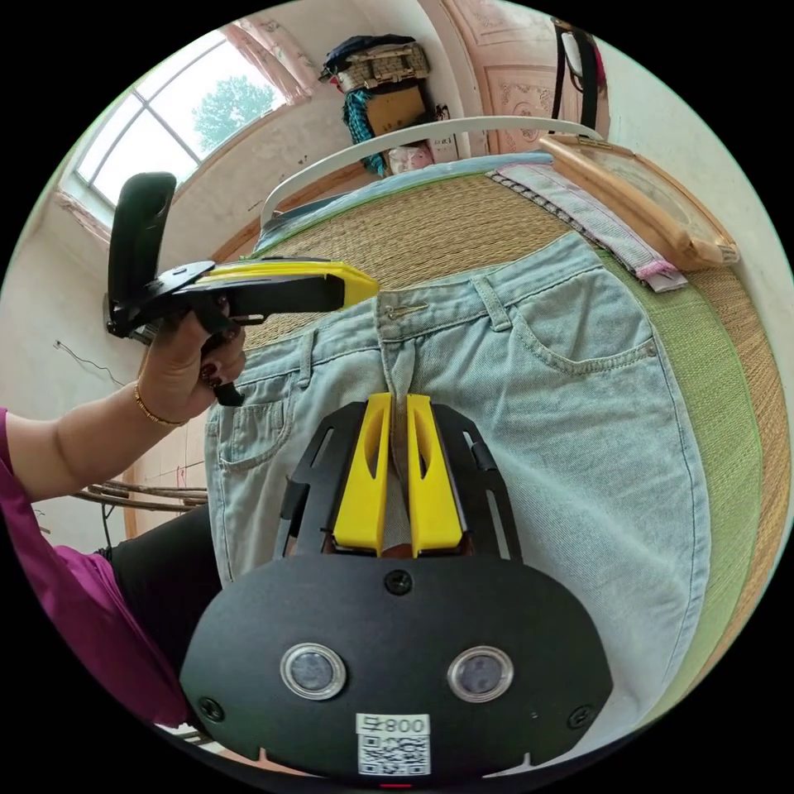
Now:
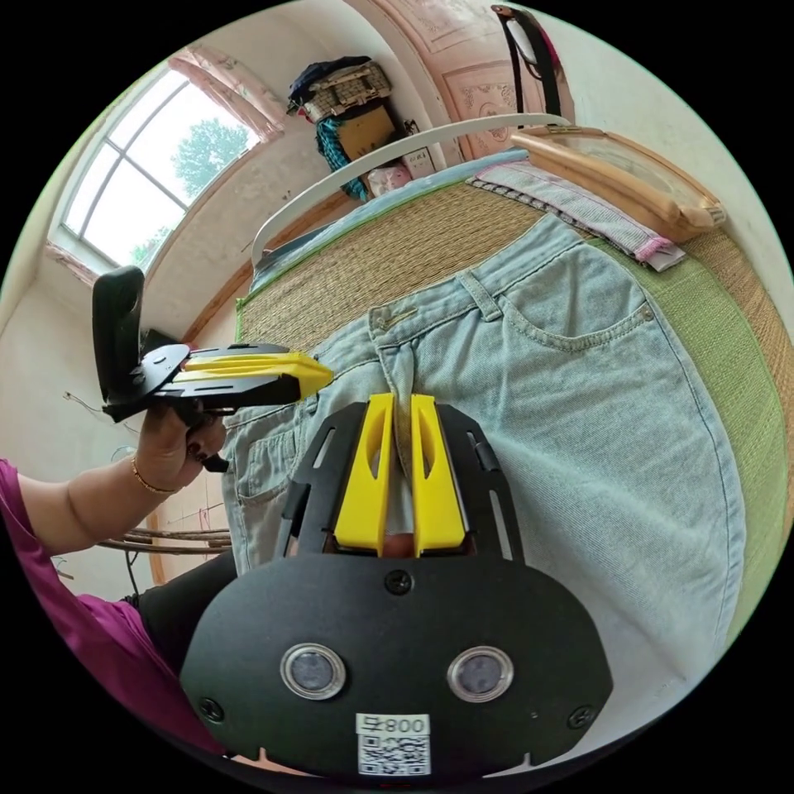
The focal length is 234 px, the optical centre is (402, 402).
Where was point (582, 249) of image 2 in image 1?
[601, 274]
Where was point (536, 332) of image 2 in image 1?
[542, 350]
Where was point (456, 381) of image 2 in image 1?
[456, 388]
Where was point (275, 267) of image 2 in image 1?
[283, 229]
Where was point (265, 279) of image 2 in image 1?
[271, 239]
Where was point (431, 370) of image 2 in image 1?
[433, 373]
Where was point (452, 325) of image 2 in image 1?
[461, 330]
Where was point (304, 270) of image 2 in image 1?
[312, 236]
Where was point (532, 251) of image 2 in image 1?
[550, 266]
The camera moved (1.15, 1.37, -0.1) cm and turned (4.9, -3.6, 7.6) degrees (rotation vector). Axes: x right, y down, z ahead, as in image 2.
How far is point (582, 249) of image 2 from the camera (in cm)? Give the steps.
Same point in image 1: (601, 274)
Lens distortion: too large to triangulate
Depth ≈ 16.1 cm
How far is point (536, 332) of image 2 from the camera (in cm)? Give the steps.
Same point in image 1: (542, 350)
Lens distortion: too large to triangulate
Depth ≈ 18.2 cm
